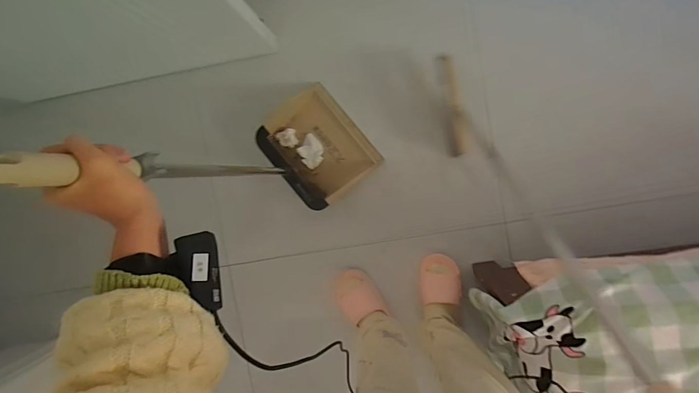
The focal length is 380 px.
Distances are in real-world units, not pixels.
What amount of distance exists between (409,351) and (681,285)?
0.552 meters

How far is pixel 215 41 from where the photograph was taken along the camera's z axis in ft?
3.039

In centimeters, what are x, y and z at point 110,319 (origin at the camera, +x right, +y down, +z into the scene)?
(-17.1, 8.8, 26.9)

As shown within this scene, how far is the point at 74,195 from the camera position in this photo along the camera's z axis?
0.326 meters

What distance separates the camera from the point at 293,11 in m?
1.182

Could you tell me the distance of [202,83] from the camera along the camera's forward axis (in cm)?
108.7

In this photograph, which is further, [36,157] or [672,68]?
[672,68]

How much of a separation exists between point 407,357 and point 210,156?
0.766 meters

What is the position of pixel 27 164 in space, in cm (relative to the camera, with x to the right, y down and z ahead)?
(-24.3, -2.4, 28.2)

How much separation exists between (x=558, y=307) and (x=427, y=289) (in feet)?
1.291

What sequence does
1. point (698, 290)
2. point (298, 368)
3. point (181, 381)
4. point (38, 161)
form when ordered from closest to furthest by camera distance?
point (181, 381) < point (38, 161) < point (698, 290) < point (298, 368)

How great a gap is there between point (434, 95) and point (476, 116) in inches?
4.99

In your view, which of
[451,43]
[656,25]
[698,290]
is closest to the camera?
[698,290]

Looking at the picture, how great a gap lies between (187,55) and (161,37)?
0.280ft

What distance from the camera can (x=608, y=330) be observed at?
2.081 ft

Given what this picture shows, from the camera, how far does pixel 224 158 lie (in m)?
1.121

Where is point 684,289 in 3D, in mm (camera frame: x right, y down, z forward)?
(558, 154, 641)

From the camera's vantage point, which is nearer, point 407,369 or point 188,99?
point 407,369

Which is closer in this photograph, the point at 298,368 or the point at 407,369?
the point at 407,369

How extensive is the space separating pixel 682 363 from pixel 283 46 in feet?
3.931

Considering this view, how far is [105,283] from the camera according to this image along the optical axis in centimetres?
29.6

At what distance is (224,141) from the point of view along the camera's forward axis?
1.123 meters

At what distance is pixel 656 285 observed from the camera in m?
0.650
